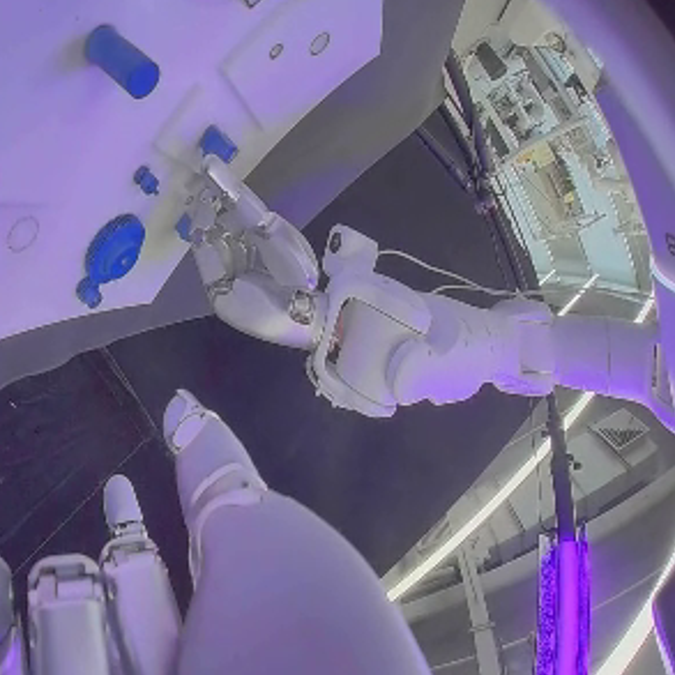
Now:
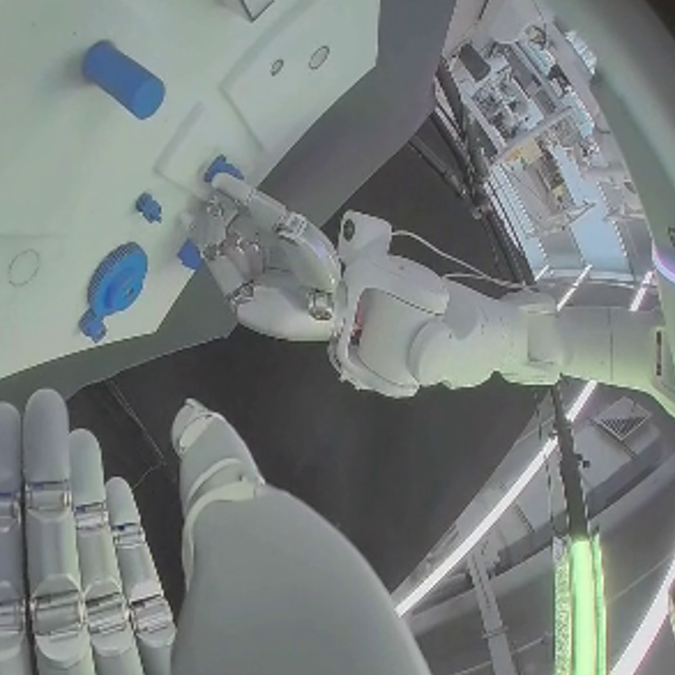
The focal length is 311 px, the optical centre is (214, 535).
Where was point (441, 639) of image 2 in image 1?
[427, 630]
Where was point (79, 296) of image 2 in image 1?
[76, 262]
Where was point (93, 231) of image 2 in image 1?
[91, 201]
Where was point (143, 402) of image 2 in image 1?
[138, 374]
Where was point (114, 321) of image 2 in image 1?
[110, 289]
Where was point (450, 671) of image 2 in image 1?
[434, 662]
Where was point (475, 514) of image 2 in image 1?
[467, 509]
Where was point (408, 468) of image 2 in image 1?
[401, 456]
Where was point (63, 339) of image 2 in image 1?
[60, 304]
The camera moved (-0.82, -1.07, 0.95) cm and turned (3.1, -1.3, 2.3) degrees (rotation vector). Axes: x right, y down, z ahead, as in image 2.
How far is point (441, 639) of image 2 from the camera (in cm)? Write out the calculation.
Same point in image 1: (427, 630)
Lens distortion: too large to triangulate
Depth by eye ≈ 218.7 cm
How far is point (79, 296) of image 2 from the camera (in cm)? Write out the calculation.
Same point in image 1: (76, 262)
Lens distortion: too large to triangulate
Depth by eye ≈ 22.2 cm
